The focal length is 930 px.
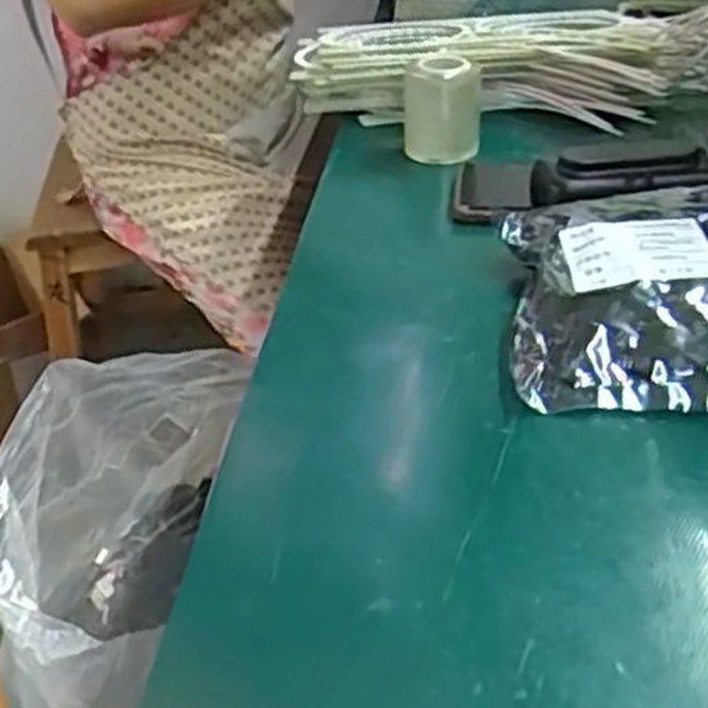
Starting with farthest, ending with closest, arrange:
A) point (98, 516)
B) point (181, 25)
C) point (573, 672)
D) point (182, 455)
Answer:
point (181, 25) → point (98, 516) → point (182, 455) → point (573, 672)

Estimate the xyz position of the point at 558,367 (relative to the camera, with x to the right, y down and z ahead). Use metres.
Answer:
(0.094, 0.006, 0.430)

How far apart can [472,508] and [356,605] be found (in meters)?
0.063

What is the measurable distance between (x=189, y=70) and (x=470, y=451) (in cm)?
69.7

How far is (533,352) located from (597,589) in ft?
0.438

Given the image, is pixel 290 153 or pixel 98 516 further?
pixel 290 153

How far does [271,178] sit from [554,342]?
63.6 cm

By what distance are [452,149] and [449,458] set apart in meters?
0.321

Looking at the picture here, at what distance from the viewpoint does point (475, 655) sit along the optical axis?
12.26 inches

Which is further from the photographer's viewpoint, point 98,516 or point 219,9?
point 219,9

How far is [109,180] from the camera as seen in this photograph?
39.58 inches

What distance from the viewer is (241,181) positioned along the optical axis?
1000 mm

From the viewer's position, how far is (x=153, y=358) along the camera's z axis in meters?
0.665

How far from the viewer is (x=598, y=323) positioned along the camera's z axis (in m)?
0.433

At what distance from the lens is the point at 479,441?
40.3cm

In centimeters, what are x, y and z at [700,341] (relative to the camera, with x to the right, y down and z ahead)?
(15.7, -0.6, 42.3)

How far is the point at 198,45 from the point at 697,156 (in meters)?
0.582

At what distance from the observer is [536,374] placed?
1.410 feet

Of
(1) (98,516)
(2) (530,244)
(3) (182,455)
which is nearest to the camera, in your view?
(2) (530,244)

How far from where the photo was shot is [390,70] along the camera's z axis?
692 millimetres

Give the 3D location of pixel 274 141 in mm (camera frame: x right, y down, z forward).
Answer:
(-92, -247, 1072)

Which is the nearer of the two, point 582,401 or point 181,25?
point 582,401

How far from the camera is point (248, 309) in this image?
37.68 inches
